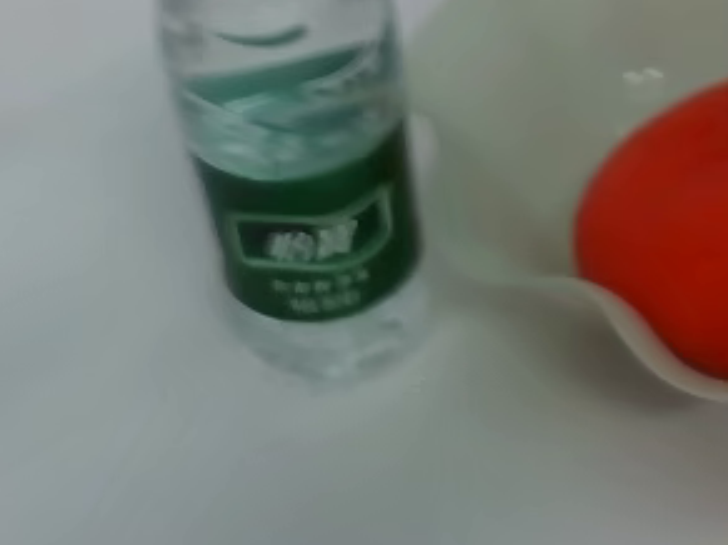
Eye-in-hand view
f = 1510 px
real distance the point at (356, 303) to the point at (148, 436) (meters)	0.07
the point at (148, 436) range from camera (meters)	0.43
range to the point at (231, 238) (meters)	0.40
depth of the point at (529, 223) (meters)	0.45
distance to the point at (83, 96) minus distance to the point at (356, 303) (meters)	0.13
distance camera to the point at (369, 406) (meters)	0.43
